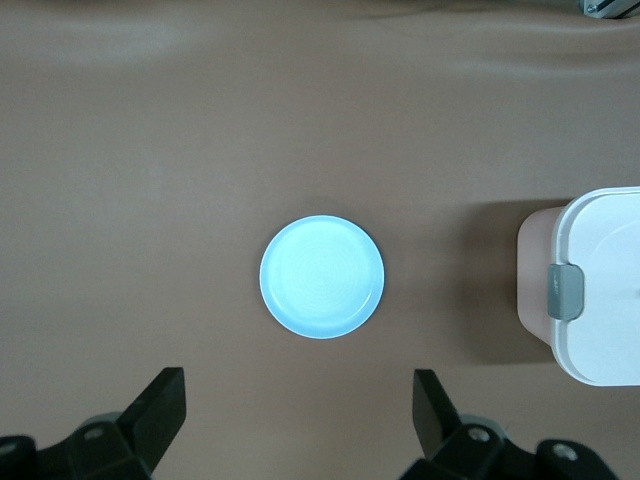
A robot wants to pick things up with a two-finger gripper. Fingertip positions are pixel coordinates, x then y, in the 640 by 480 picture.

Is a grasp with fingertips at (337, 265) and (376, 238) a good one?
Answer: Yes

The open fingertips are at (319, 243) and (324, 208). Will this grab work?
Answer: Yes

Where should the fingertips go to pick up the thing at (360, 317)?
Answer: [[338, 274], [388, 269]]

